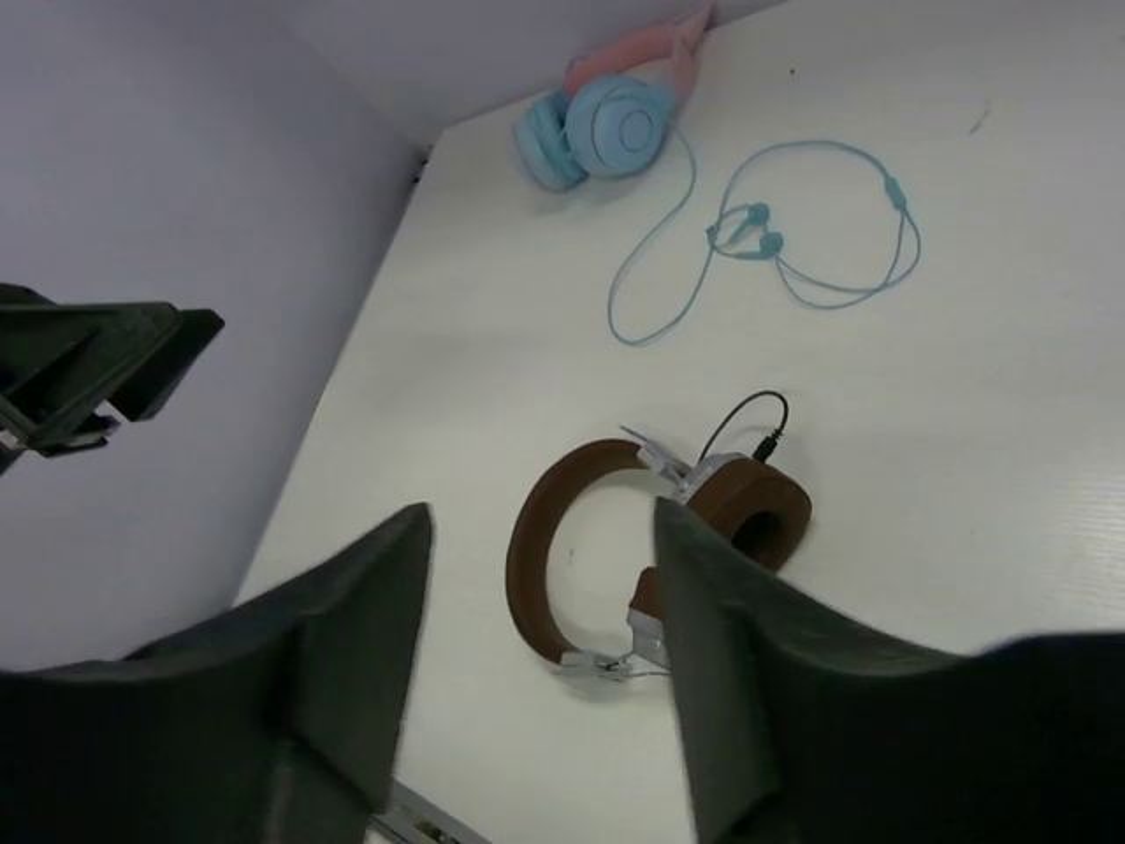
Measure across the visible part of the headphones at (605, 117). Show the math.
Physical size: about 17.8 cm
Edge pixels: (515, 161), (695, 74)
Size in the image = sqrt((695 - 515)^2 + (161 - 74)^2) = 200 px
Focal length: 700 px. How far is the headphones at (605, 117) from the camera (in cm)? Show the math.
Distance from the camera = focal length * physical size / size in the image = 700 * 17.8 / 200 = 62.3 cm
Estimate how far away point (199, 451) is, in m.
0.773
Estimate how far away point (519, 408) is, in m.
0.587
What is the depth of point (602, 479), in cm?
50.1
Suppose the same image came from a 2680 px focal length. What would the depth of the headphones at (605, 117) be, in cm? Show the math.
Distance from the camera = focal length * physical size / size in the image = 2680 * 17.8 / 200 = 238.5 cm
